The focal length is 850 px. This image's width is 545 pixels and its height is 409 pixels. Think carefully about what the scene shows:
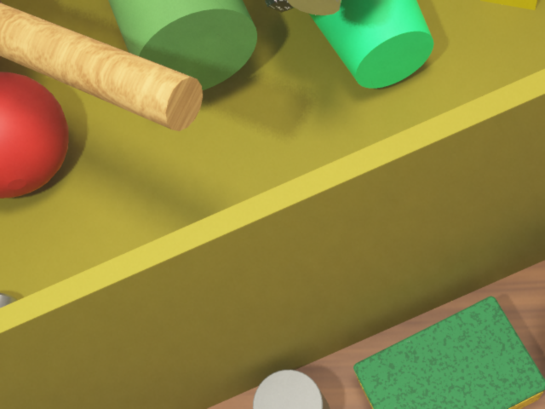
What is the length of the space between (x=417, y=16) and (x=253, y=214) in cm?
25.7

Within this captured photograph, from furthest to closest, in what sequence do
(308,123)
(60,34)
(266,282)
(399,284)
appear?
(308,123)
(399,284)
(60,34)
(266,282)

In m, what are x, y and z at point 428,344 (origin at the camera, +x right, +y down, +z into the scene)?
(0.084, 0.075, 0.459)

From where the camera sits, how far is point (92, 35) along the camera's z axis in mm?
617

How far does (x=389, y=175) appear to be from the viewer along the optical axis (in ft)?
1.02

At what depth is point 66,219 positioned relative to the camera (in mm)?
563

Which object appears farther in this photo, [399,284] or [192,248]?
[399,284]

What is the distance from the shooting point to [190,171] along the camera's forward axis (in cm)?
56.1

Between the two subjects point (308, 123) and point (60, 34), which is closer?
point (60, 34)

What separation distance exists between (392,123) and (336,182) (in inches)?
10.11

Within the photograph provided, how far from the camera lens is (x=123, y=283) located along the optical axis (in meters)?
0.31

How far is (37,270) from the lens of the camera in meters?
0.55

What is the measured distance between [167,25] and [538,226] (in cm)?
23.0

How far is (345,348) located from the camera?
502 mm

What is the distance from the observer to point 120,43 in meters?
0.61

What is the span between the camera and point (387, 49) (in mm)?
510

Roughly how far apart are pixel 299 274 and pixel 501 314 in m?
0.15

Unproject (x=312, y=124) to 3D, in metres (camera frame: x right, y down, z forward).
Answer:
(0.027, -0.052, 0.559)

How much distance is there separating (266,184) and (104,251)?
11.3cm

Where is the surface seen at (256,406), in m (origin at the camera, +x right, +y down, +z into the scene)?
(-0.008, 0.107, 0.452)

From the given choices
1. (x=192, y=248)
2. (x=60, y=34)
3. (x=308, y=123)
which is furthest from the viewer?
(x=308, y=123)

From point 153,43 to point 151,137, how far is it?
3.85 inches

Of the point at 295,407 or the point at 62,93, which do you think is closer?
the point at 295,407
